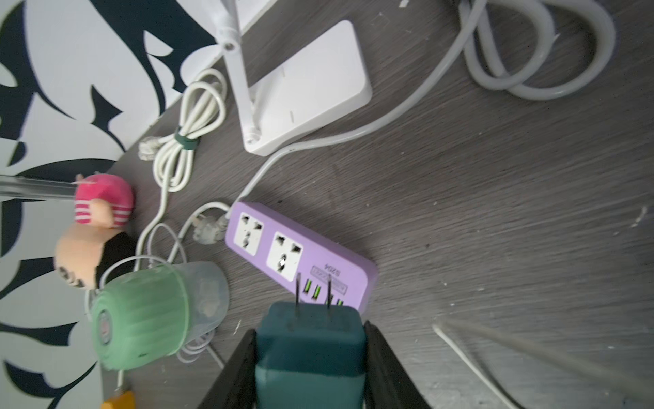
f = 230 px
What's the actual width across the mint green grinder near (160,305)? 8.2cm
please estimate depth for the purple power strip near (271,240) 22.4cm
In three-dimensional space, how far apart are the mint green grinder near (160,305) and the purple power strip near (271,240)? 11.7cm
